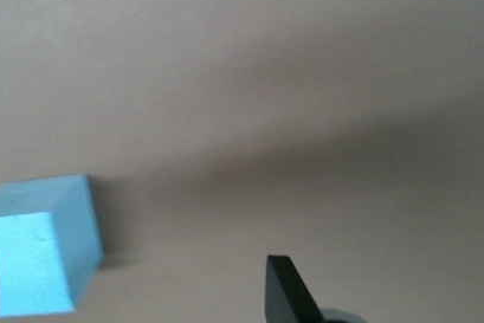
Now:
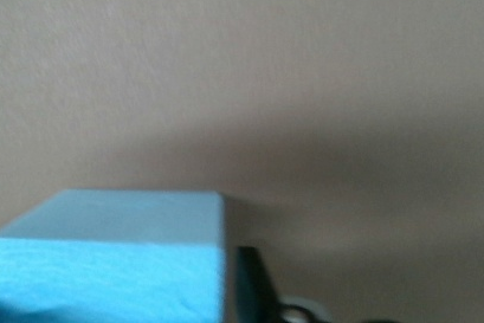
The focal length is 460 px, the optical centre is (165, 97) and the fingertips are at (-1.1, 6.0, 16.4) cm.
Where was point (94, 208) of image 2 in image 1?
[9, 196]
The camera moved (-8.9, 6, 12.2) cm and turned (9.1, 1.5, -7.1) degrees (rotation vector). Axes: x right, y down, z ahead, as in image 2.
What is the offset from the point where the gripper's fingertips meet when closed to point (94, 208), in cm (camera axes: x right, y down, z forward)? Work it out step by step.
Same point in image 1: (9, 196)
Lens distortion: small
Without the rotation = (9, 196) rotated by (-9.1, -1.5, 7.1) degrees = (-28, 255)
Parallax in x = -28 - 94 = -122 px
Pixels from centre = -28 - 165 = -193 px
Depth = (focal length × move right - pixels from centre × move ahead) / parallax = (460 × (-8.9) - (-193) × 12.2) / (-122) = (-4094 - (-2354.6)) / (-122) = -1739.4 / (-122) = 14.3 cm
Right of the camera = (x - centre x) × depth / focal length = (94 - 165) × 14.3 / 460 = -2.2 cm
Down from the camera = (y - centre y) × depth / focal length = (208 - 97) × 14.3 / 460 = 3.5 cm
From the fingertips = (right, down, depth) - fingertips = (-2.2, 3.5, 14.3) - (-1.1, 6.0, 16.4) = (-1.1, -2.5, -2.1) cm
Would the fingertips close on that exact spot? no
